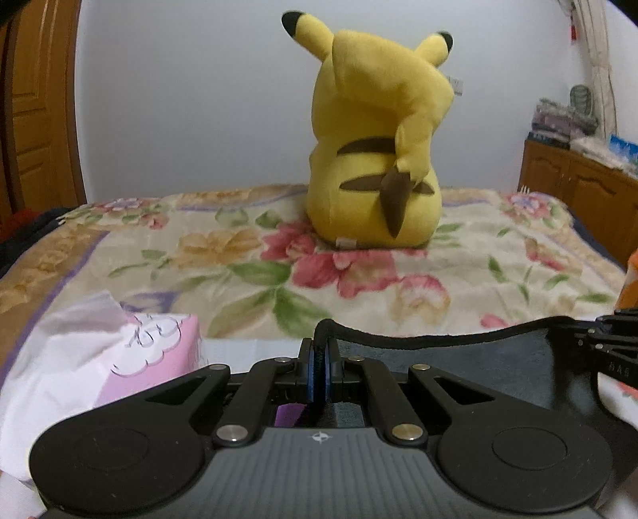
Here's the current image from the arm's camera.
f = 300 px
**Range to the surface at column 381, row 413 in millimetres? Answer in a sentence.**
The surface at column 381, row 413 lies at roughly 66 millimeters from the camera.

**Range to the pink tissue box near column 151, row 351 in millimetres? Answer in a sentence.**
The pink tissue box near column 151, row 351 lies at roughly 157 millimeters from the camera.

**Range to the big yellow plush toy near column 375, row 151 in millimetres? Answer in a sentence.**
The big yellow plush toy near column 375, row 151 lies at roughly 406 millimeters from the camera.

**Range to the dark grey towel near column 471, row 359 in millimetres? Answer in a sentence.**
The dark grey towel near column 471, row 359 lies at roughly 213 millimeters from the camera.

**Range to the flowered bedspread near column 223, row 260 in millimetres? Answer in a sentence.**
The flowered bedspread near column 223, row 260 lies at roughly 429 millimeters from the camera.

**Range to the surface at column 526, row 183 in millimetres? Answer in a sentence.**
The surface at column 526, row 183 lies at roughly 1423 millimeters from the camera.

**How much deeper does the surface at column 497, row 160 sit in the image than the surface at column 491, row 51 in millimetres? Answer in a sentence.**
How much farther the surface at column 497, row 160 is than the surface at column 491, row 51 from the camera: 357 millimeters.

